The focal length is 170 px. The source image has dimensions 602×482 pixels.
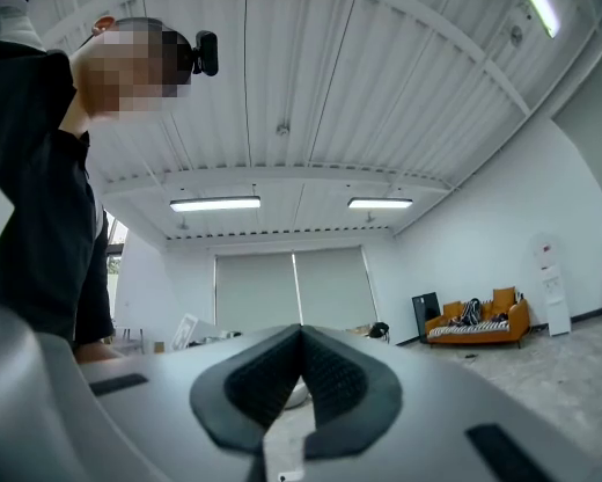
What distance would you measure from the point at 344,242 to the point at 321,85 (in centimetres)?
340.3

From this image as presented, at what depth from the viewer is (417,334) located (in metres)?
3.38

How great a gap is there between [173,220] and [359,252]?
411.5cm

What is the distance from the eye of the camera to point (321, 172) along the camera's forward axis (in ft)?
7.11

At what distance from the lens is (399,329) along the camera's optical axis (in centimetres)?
343.1

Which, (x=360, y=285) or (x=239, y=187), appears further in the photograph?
(x=360, y=285)

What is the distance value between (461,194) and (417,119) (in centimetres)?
194.5

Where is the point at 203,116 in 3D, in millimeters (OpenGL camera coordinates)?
(-925, 1172, -1312)

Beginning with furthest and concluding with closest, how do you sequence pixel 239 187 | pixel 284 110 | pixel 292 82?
pixel 239 187, pixel 284 110, pixel 292 82

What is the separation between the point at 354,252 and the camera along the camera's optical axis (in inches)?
165.49

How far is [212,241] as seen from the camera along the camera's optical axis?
3.52m

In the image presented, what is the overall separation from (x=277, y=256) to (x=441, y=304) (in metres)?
3.75

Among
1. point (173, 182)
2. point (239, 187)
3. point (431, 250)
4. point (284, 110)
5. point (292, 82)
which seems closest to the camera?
point (292, 82)

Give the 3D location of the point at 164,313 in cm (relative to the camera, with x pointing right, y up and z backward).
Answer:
(-278.2, -147.7, -288.9)

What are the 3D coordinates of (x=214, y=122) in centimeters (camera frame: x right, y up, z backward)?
(-83.6, 114.6, -139.5)

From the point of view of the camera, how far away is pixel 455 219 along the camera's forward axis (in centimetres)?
265.4

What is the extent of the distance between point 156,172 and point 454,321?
16.251 feet

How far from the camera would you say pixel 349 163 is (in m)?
2.17

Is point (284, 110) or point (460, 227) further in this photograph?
point (460, 227)

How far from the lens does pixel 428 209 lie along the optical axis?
313.9 cm

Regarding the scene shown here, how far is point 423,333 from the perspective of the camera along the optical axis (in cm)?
296.0

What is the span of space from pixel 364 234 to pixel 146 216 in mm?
4644

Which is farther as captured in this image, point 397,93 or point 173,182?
point 173,182
